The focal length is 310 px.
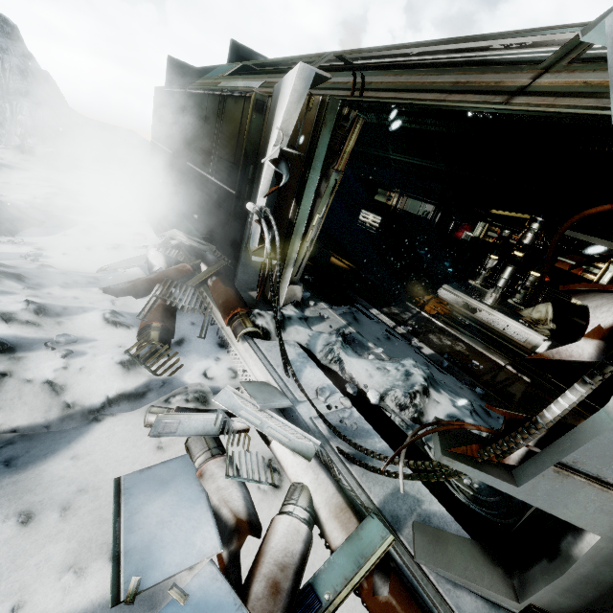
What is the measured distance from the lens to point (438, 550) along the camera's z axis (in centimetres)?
196

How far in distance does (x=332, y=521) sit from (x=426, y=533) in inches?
24.8

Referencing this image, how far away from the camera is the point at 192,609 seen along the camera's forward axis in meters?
1.50

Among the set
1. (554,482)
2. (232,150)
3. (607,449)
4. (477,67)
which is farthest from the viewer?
(232,150)

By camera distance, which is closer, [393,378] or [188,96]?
[393,378]

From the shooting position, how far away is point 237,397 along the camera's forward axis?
265 centimetres

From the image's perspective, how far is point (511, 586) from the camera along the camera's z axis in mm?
1866

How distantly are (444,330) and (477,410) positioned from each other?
3176mm

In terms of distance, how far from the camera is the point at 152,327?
3.25 metres

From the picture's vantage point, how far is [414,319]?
7023mm

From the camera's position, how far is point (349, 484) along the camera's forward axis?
7.53 feet

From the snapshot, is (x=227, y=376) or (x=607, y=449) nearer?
(x=607, y=449)

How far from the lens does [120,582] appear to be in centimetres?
154

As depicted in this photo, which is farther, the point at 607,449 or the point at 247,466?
the point at 247,466

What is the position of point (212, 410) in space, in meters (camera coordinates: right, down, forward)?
(-0.79, 0.87, 2.57)

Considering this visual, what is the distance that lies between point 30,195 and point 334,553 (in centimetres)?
820

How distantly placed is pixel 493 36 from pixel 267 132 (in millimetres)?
2473

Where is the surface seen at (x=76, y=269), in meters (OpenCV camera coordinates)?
(-3.35, -0.54, 4.46)

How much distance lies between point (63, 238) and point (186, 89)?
4.37m

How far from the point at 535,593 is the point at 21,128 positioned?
49.3 feet

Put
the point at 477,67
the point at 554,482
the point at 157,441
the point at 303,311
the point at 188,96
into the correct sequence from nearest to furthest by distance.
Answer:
the point at 554,482
the point at 157,441
the point at 477,67
the point at 303,311
the point at 188,96

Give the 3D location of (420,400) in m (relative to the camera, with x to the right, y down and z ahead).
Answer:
(1.20, 0.99, 3.21)

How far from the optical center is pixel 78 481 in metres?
2.17
